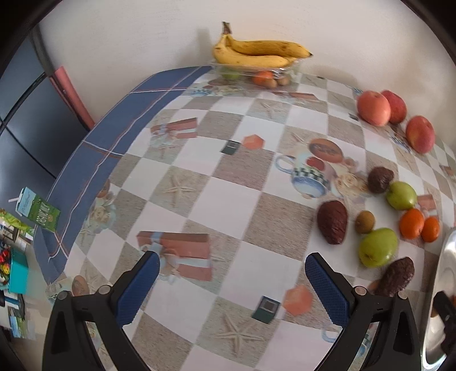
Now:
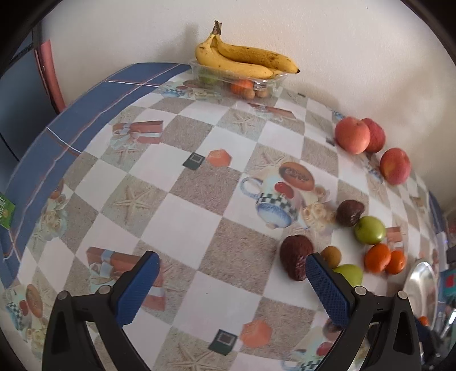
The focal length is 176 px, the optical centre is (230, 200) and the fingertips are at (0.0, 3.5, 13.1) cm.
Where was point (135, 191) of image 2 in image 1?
[180, 179]
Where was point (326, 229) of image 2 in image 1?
[358, 197]
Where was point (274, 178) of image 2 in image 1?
[305, 154]
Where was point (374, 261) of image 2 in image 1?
[408, 227]
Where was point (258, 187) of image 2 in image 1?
[291, 163]
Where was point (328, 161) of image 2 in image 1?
[354, 135]
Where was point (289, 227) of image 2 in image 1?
[324, 196]
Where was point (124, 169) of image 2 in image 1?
[167, 162]
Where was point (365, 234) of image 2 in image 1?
[396, 200]
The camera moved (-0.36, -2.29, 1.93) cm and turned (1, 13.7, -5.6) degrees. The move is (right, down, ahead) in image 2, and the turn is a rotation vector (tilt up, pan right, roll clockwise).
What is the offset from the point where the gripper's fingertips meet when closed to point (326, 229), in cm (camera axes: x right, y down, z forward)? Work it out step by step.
Match in image 1: (358, 197)
Lens distortion: too large to triangulate
Depth ≈ 19.2 cm
Right of the camera ≈ 11.8 cm
Down from the camera ≈ 3.5 cm
Offset = (right, down, depth) - fingertips = (11.8, 3.5, 19.2) - (0.0, 3.5, 13.1) = (11.8, 0.0, 6.1) cm
Is that point where the fingertips would close? no
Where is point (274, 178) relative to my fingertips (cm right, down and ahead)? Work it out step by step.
Match in image 1: (305, 154)
Lens distortion: too large to triangulate
Depth ≈ 21.5 cm
Right of the camera ≈ 5.5 cm
Down from the camera ≈ -2.8 cm
Offset = (right, down, depth) - fingertips = (5.5, -2.8, 21.5) - (0.0, 3.5, 13.1) = (5.5, -6.3, 8.4) cm
Is that point where the fingertips would close? no
